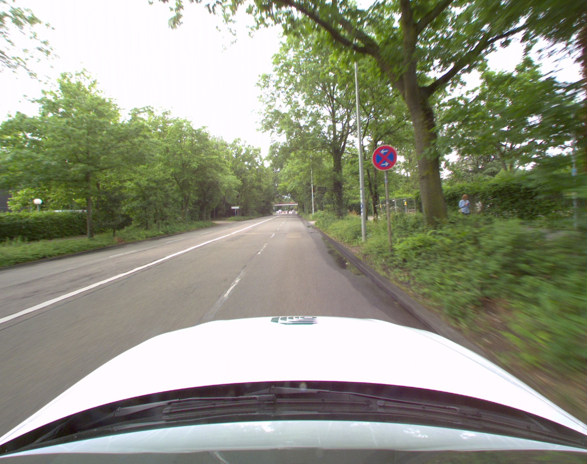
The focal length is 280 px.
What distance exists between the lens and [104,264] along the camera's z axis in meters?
8.72

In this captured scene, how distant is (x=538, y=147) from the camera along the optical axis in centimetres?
325

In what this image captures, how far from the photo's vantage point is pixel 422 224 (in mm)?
7335

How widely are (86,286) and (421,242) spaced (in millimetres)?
7017

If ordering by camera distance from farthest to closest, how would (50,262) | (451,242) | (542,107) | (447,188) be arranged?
(447,188), (50,262), (451,242), (542,107)

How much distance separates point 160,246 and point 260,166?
45056 mm

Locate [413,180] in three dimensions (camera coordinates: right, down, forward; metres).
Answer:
(15.96, -6.79, 37.41)

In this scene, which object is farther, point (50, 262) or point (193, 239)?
point (193, 239)

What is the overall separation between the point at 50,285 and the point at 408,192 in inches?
1352

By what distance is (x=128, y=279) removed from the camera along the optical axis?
637 cm

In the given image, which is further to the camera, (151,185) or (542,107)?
(151,185)

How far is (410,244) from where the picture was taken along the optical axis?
6.21 metres

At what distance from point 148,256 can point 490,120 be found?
33.2ft

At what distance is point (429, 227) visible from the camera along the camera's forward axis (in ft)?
22.5

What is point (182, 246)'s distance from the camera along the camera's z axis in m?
12.6

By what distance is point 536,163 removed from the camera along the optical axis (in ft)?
10.7

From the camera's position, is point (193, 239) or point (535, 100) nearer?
point (535, 100)

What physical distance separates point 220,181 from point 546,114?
109 ft

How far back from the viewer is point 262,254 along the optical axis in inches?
387

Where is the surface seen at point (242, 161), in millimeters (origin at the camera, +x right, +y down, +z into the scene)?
(-10511, -14238, 56092)

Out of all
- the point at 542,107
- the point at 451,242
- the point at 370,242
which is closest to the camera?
the point at 542,107

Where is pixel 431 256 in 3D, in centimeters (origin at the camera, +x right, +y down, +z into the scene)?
(247, 42, 516)

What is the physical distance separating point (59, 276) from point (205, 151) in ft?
76.0
